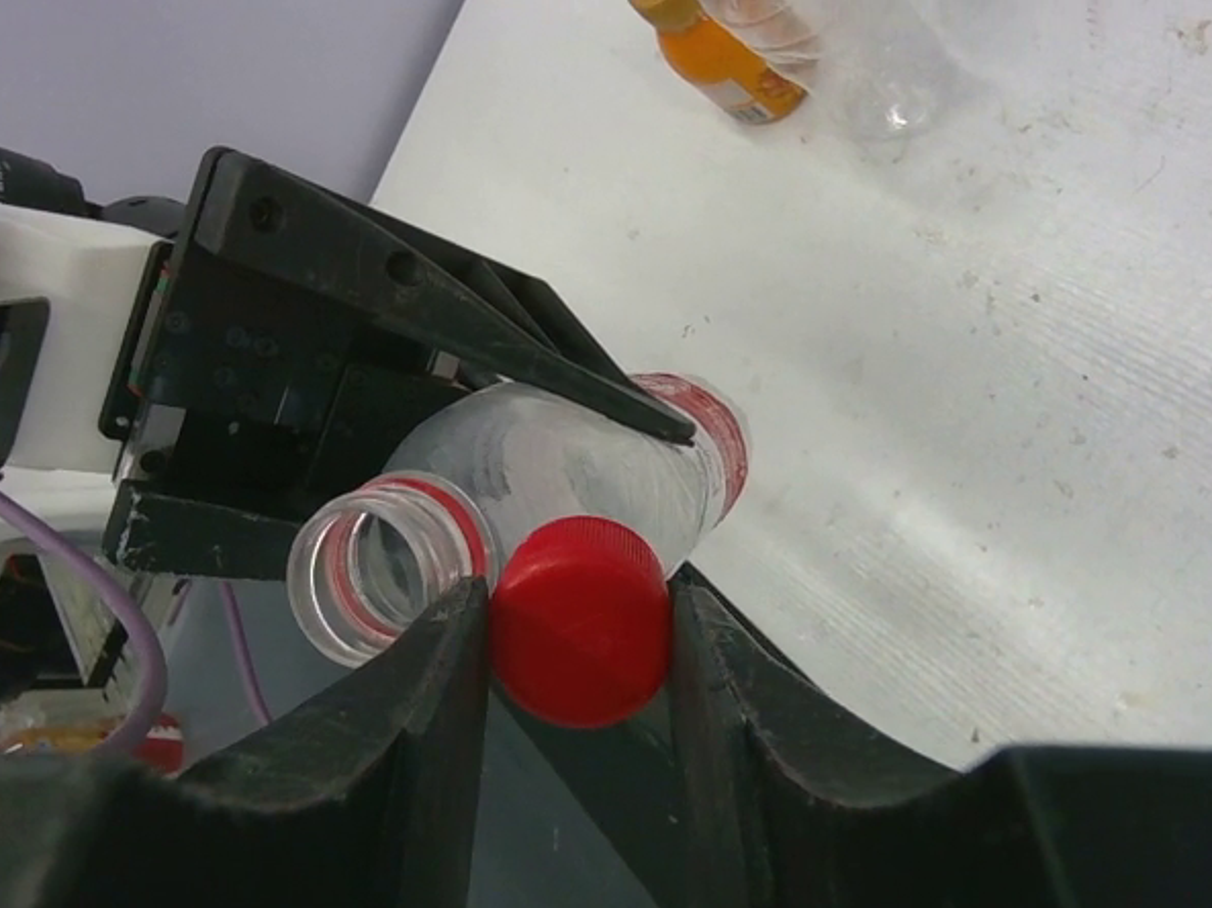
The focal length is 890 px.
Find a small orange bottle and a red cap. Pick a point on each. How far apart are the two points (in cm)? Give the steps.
Small orange bottle: at (708, 54), depth ≈ 46.8 cm
Red cap: at (581, 634), depth ≈ 13.9 cm
Offset in the image plane ≈ 25.7 cm
Depth offset = 46.8 - 13.9 = 32.9 cm
Distance = √(offset in the image plane² + depth offset²) = √(25.7² + 32.9²) = 41.7 cm
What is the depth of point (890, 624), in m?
0.456
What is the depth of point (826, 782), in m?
0.066
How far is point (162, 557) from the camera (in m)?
0.209
